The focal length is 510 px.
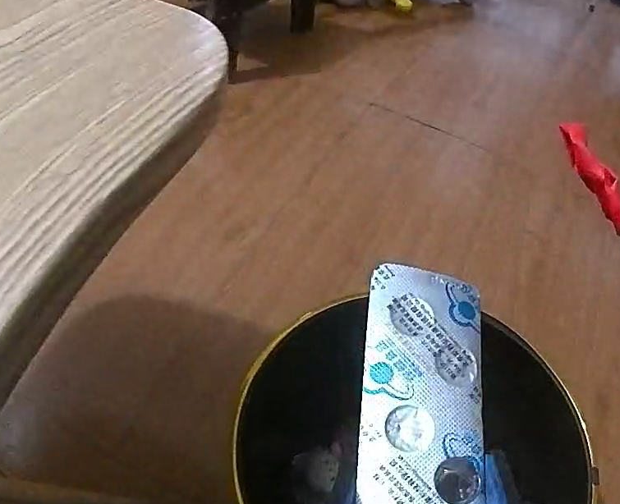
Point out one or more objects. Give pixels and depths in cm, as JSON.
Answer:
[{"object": "pill strip", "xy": [420, 470], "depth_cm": 10.1}]

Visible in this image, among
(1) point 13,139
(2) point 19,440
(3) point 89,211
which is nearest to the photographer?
(3) point 89,211

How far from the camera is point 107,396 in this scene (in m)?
0.547

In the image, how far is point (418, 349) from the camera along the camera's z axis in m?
0.119

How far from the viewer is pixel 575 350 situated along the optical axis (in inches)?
25.44

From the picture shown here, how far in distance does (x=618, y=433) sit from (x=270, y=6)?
1.308m

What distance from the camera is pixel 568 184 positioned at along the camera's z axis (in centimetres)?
91.4

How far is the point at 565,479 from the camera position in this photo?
0.293 m

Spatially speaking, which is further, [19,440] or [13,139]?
[19,440]

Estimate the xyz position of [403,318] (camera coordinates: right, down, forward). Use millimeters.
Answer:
(23, 17, 124)

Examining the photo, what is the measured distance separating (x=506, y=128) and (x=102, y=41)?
3.176 ft

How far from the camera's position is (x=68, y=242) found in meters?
0.127

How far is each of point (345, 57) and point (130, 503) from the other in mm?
1018

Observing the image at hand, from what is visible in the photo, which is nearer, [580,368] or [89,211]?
[89,211]

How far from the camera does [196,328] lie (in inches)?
24.34

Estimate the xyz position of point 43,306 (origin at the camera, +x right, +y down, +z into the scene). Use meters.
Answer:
(-0.071, 0.011, 0.120)

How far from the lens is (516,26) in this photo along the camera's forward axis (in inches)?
58.78
